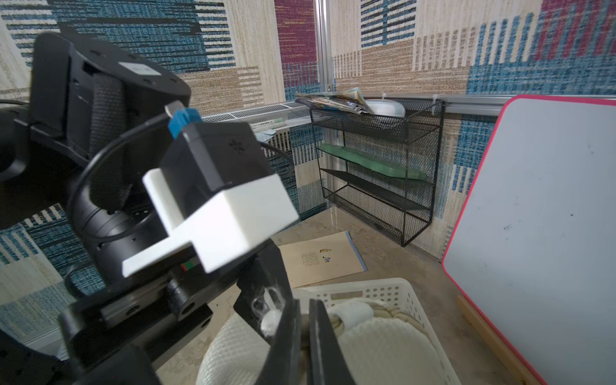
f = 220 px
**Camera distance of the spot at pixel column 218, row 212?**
roughly 3.3 inches

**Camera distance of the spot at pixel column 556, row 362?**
roughly 11.7 inches

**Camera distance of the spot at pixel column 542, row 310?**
roughly 12.3 inches

